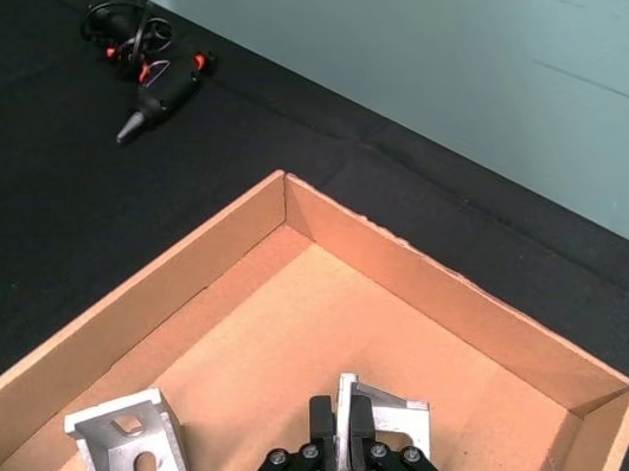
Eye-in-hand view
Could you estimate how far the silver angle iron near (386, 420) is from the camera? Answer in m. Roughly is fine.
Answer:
0.16 metres
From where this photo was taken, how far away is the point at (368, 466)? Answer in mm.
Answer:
132 millimetres
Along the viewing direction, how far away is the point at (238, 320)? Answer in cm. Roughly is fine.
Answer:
25 centimetres
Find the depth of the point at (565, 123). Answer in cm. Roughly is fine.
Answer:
55 centimetres
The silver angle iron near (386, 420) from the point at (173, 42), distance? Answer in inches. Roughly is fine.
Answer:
13 inches
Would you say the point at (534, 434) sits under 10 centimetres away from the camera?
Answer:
No
